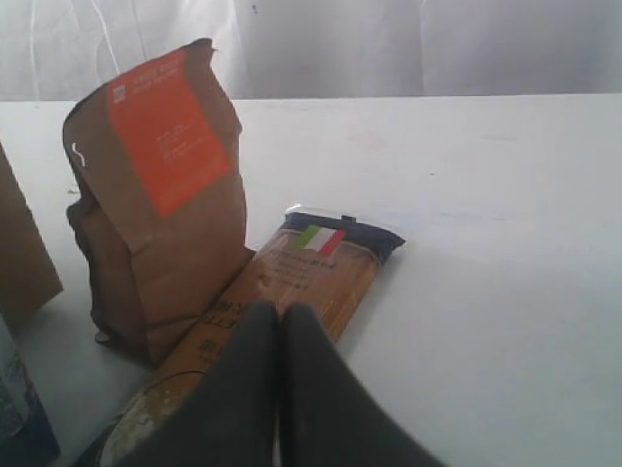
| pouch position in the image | (163, 200) |
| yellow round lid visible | NO. |
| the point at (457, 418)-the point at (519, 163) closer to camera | The point at (457, 418). |
